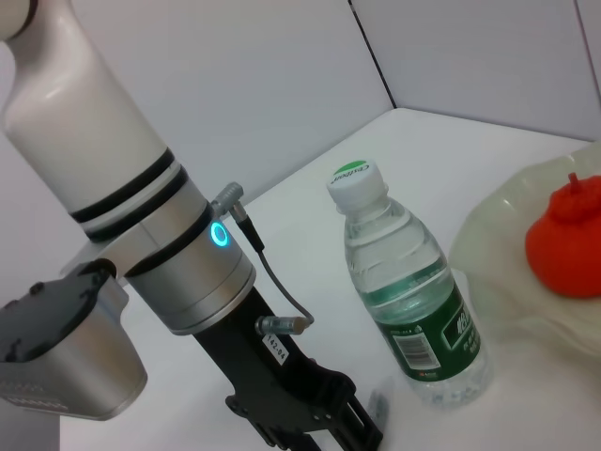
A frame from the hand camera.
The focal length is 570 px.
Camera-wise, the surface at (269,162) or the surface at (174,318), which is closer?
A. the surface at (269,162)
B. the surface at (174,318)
B
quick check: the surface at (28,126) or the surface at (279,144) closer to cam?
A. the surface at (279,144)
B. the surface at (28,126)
B
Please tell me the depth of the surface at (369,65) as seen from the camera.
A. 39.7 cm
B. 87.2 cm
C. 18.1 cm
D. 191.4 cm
B
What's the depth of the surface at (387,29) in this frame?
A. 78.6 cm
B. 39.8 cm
A
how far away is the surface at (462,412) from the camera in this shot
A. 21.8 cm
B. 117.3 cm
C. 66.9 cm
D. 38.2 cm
D
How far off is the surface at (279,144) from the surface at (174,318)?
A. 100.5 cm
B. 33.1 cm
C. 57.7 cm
C
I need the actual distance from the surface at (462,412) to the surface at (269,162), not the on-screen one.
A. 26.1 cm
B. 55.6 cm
B
